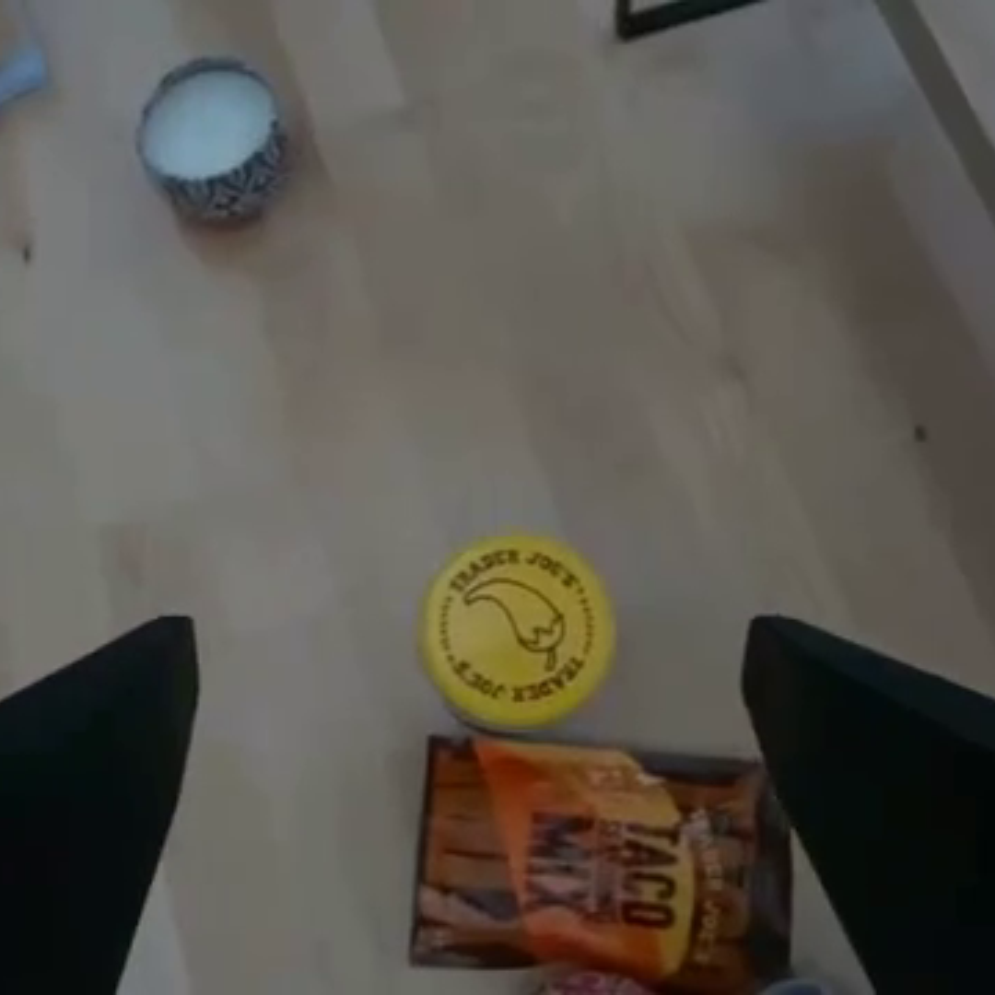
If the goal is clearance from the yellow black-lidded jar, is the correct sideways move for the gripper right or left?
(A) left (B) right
A
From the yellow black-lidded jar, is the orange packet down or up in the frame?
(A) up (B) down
B
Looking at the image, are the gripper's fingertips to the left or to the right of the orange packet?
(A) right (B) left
B
